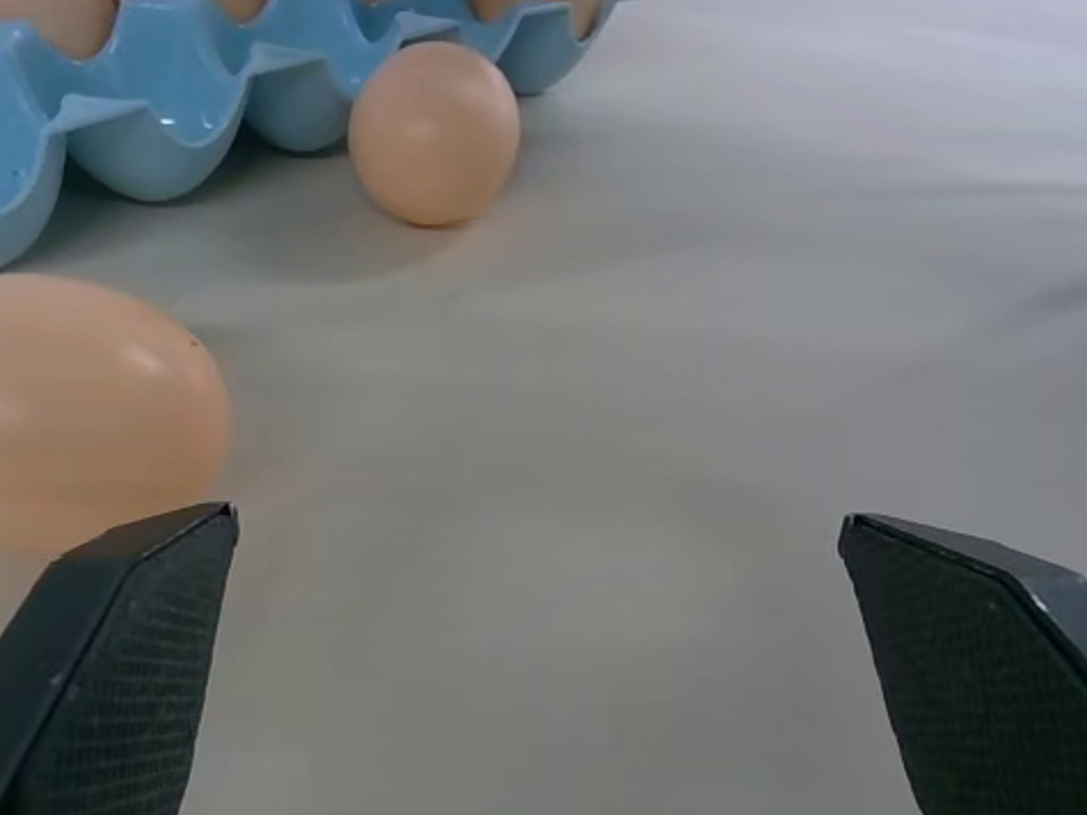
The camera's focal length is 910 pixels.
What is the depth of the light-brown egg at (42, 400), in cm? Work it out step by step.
Actual size ≈ 3.8 cm
Edge pixels: (24, 551), (58, 278)
Apparent size = sqrt((58 - 24)^2 + (551 - 278)^2) = 275 px
Depth = focal length * actual size / apparent size = 910 * 3.8 / 275 = 12.6 cm
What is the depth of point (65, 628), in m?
0.07
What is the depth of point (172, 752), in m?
0.08
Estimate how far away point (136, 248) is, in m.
0.20
